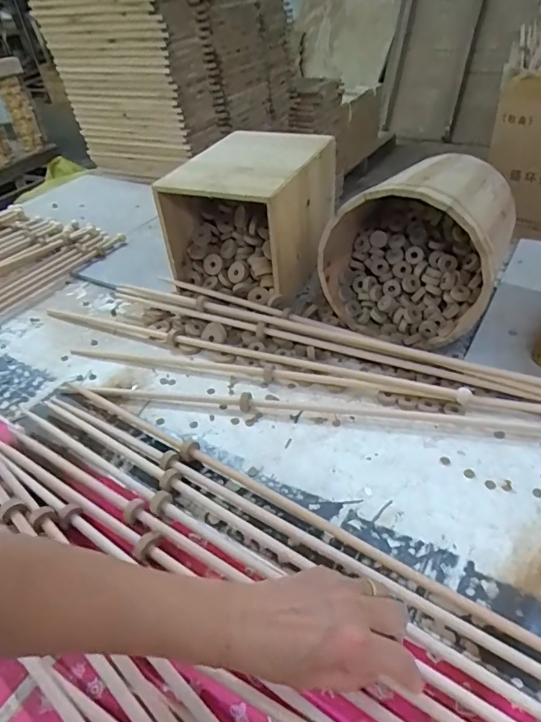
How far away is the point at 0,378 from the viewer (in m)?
0.712

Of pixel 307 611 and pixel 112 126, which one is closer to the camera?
pixel 307 611

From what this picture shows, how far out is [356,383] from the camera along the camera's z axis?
2.041ft

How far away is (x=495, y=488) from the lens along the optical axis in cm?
49.5

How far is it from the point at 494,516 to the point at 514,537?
0.026 m

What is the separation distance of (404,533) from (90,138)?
144.4 centimetres

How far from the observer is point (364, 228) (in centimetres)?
70.3

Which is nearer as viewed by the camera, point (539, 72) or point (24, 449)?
point (24, 449)

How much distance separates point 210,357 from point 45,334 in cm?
31.4

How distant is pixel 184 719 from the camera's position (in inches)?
14.32

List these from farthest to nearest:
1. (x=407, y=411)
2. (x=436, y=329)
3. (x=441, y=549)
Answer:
1. (x=436, y=329)
2. (x=407, y=411)
3. (x=441, y=549)

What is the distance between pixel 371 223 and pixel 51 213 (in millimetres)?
868

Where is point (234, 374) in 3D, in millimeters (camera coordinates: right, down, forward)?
(-50, 19, 665)

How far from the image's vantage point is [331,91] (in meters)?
1.603

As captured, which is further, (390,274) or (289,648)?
(390,274)

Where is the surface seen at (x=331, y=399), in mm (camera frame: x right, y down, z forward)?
(79, 50, 611)

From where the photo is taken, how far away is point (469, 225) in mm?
527

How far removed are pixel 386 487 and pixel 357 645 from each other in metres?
0.213

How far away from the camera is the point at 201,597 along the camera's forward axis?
13.02 inches

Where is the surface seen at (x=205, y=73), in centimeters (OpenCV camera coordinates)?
(-16.3, -72.6, 118.7)

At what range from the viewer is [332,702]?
1.198 feet

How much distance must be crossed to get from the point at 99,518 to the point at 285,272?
16.37 inches

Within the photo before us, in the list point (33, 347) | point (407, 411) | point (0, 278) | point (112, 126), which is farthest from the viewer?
point (112, 126)
